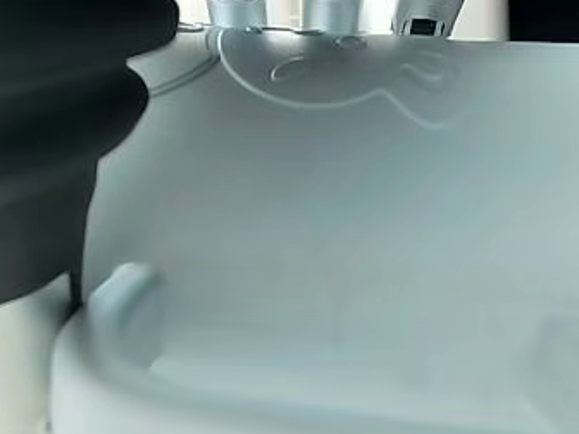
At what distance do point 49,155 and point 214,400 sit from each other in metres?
0.039

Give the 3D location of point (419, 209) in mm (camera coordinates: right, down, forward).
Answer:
(23, -1, 95)

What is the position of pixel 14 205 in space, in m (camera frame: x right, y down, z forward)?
(-0.032, -0.001, 0.062)

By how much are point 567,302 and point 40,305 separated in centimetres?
8.2

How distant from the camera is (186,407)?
74 millimetres

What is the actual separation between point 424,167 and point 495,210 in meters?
0.014

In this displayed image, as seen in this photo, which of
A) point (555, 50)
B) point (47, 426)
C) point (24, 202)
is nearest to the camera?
point (24, 202)

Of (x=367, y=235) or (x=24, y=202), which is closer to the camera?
(x=24, y=202)

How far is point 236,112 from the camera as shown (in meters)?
0.103

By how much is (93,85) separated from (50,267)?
2.6 centimetres

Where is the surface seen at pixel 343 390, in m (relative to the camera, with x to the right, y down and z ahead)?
(0.009, 0.028, 0.089)

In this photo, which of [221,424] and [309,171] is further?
[309,171]

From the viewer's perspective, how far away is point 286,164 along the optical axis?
0.099 meters

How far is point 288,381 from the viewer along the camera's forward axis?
8.9cm

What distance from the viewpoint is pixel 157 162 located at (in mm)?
99

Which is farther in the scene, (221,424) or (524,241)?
(524,241)

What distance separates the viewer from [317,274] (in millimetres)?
93

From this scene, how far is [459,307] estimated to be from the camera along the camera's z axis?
9.1 cm

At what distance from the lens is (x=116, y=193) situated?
98 mm

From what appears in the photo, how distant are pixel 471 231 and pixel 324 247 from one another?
0.025 metres

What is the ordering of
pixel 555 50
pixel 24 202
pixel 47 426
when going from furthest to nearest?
pixel 555 50 > pixel 47 426 > pixel 24 202

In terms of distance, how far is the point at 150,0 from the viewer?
60 mm

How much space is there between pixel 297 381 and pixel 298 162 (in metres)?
0.038
